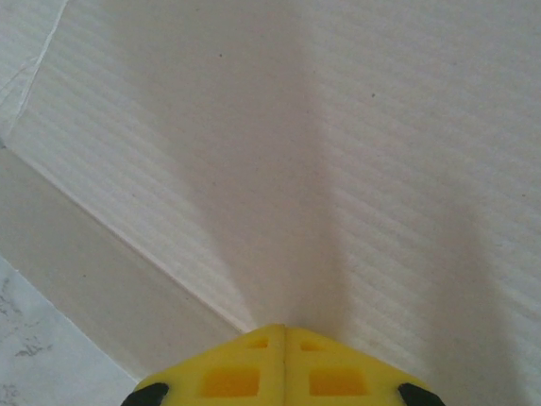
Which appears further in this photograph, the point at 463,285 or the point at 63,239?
the point at 63,239

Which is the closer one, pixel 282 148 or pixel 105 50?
pixel 282 148

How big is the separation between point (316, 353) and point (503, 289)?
0.044 meters

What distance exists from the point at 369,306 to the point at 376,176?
0.032 m

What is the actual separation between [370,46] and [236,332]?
0.082 m

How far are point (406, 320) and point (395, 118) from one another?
48mm

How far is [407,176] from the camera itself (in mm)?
88

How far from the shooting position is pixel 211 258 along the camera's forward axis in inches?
4.06

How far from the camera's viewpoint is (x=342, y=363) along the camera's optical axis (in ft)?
0.231

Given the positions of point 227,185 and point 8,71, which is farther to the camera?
point 8,71

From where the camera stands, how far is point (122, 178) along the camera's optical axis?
0.379 feet

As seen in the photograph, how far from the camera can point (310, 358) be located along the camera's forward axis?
0.240 feet

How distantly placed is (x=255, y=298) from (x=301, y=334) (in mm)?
18

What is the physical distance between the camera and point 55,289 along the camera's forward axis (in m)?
0.123

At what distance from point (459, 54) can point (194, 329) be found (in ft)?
0.321

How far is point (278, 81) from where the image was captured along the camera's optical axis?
0.327 ft

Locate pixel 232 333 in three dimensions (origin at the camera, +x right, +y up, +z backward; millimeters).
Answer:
(-10, -35, -100)

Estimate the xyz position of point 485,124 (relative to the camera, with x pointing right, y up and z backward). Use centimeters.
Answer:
(4.9, 1.8, -8.2)

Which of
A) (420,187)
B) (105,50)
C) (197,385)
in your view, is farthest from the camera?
(105,50)

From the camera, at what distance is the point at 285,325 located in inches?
3.74

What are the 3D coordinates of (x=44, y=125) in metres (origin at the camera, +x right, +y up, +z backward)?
(-0.077, 0.027, -0.129)

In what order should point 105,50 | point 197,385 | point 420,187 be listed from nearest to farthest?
point 197,385
point 420,187
point 105,50

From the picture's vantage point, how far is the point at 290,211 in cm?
9.6
